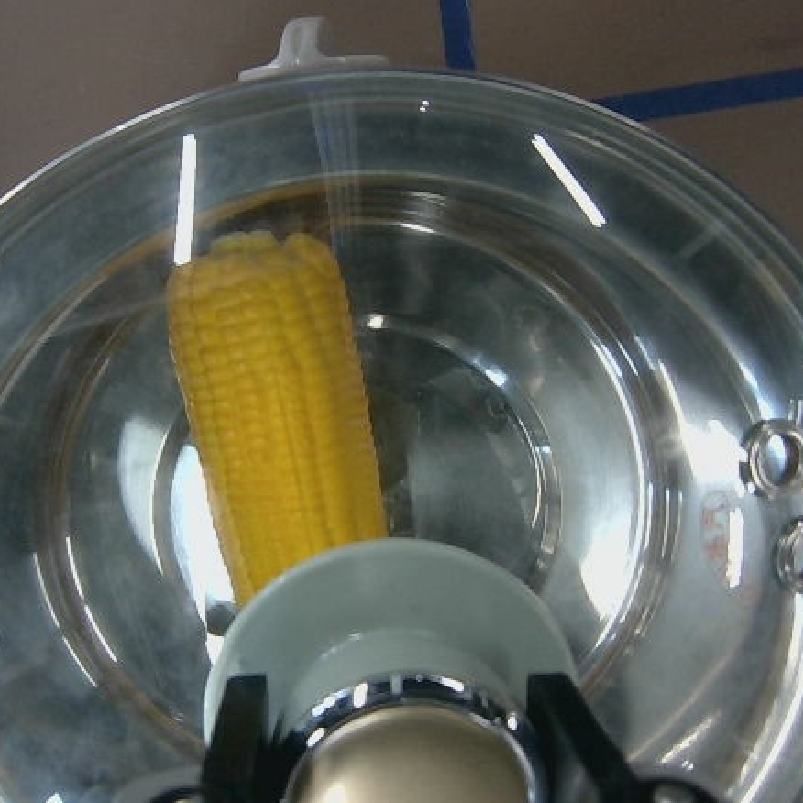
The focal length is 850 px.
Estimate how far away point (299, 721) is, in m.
0.136
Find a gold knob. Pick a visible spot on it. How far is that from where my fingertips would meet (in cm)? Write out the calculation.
Where the fingertips would meet: at (398, 719), depth: about 16.0 cm
Gold knob: at (415, 783), depth: about 13.1 cm
Ahead = object depth - fingertip depth = 13.1 - 16.0 = -2.9 cm
Right of the fingertips: about 0.1 cm
Down from the fingertips: about -0.1 cm
Distance = sqrt(ahead^2 + right^2 + down^2) = sqrt((-2.9)^2 + 0.1^2 + (-0.1)^2) = 2.9 cm
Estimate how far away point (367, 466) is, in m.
0.235
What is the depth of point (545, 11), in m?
0.292
